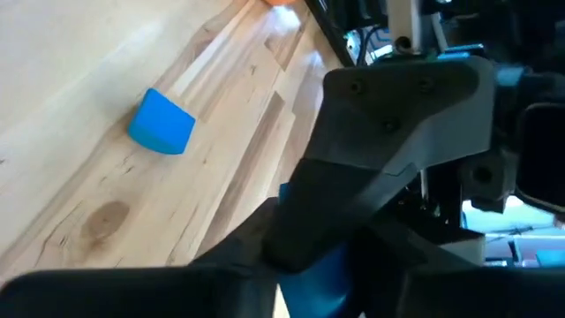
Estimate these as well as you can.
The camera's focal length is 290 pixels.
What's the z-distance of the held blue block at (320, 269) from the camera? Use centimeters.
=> Approximately 7.8 cm.
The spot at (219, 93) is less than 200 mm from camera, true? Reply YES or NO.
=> NO.
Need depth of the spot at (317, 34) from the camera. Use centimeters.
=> Approximately 47.5 cm.
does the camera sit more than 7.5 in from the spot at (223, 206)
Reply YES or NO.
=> YES.
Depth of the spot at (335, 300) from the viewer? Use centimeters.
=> Approximately 8.0 cm.
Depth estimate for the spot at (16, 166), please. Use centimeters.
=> Approximately 14.3 cm.
